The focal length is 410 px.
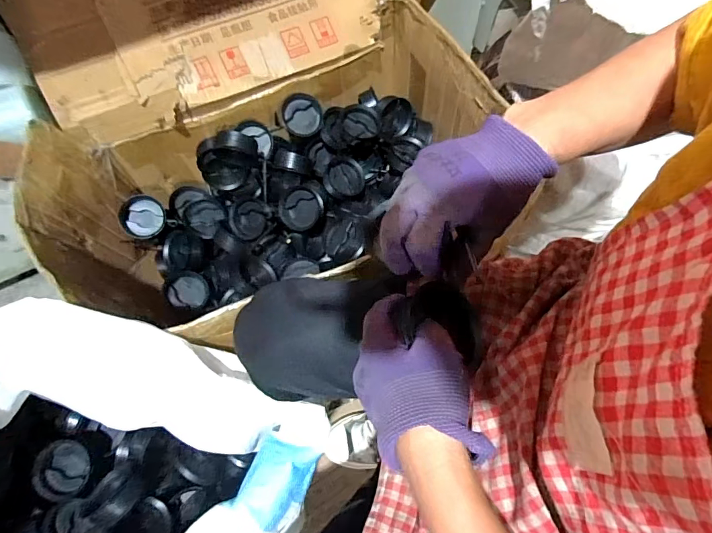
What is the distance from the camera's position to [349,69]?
765mm

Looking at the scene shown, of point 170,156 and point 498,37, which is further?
point 170,156

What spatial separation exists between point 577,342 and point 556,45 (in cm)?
35.1

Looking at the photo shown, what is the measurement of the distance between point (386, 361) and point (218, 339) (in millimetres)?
309

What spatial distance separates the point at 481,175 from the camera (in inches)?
10.77

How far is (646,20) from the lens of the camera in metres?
0.35

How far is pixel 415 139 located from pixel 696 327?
65.0 cm

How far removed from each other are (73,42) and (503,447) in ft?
2.68

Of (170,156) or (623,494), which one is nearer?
(623,494)

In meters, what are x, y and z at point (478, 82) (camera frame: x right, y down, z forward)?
(0.181, -0.269, 0.606)

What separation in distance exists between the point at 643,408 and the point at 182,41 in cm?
78.1

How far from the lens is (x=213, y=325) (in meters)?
0.47

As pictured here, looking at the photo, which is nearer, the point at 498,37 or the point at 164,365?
the point at 164,365

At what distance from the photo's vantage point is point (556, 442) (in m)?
0.23

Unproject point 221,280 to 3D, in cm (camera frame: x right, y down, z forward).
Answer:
(-24.6, 2.7, 76.5)

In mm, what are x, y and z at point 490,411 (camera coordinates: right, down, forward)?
(113, 122, 336)

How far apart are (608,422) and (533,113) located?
0.678 feet

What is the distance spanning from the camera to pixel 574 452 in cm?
21.9

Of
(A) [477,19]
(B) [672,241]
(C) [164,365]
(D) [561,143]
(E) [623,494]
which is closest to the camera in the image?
(E) [623,494]

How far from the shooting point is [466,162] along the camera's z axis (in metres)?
0.28

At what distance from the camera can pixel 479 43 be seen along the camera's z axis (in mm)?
912

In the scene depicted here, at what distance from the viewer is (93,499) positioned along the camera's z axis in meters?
0.54

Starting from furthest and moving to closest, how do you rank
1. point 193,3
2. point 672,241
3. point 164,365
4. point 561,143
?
point 193,3
point 164,365
point 561,143
point 672,241
